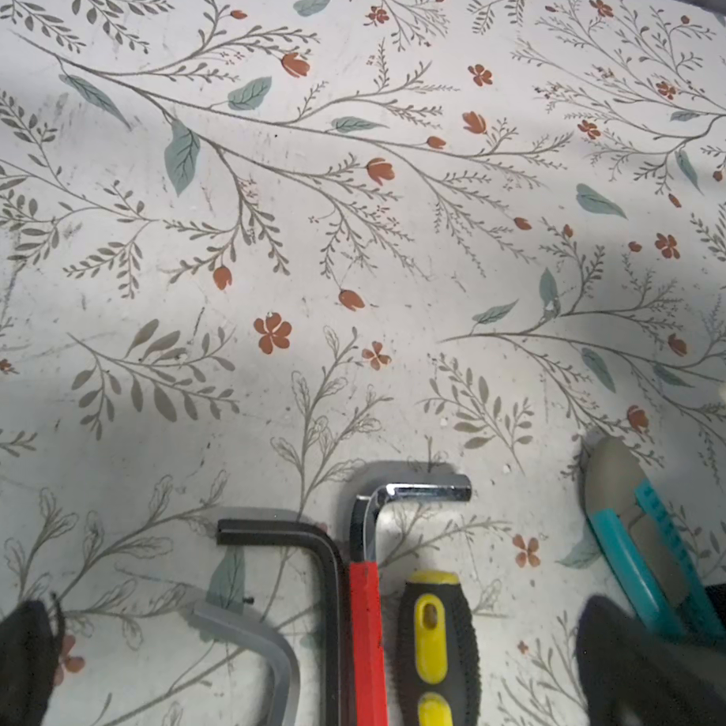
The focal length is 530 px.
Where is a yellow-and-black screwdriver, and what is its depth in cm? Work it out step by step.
Location: (436, 662)
Endpoints: (395, 686), (479, 683)
Span in pixels = sqrt((479 - 395)^2 + (686 - 683)^2) = 84 px
Physical span: about 2.6 cm
Depth = focal length * physical span / span in pixels = 530 * 2.6 / 84 = 16.4 cm
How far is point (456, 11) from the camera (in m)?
0.345
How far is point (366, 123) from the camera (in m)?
0.285
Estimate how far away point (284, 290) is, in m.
0.232
